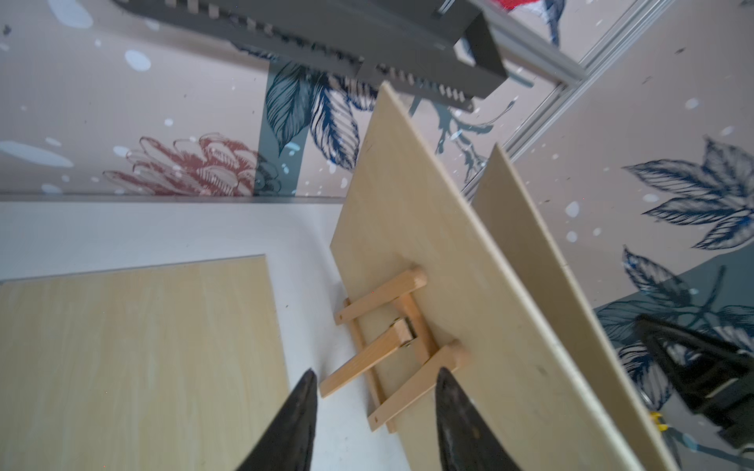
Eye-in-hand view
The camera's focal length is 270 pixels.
[INFO] the small bare wooden easel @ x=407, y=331 left-right relation to gripper: Right.
[INFO] jaw tip to the plywood board @ x=142, y=367 distance: 366 millimetres.
[INFO] the small bare wooden easel range from camera: 249 millimetres.
